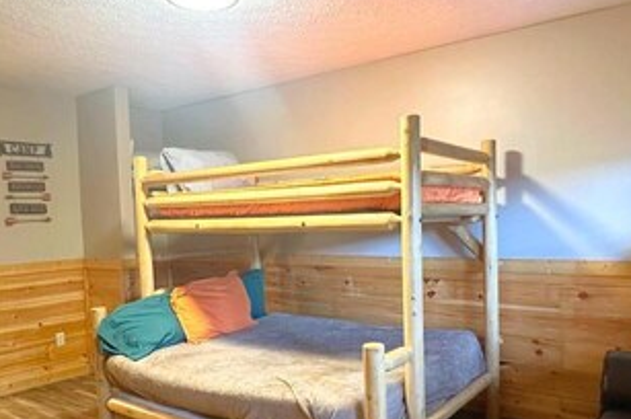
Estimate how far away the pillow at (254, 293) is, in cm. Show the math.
Edge pixels: (250, 268), (263, 316)
True size: about 37.2 cm
Apparent size = sqrt((263 - 250)^2 + (316 - 268)^2) = 50 px
Focal length: about 530 px
Distance = focal length * true size / apparent size = 530 * 37.2 / 50 = 394.3 cm
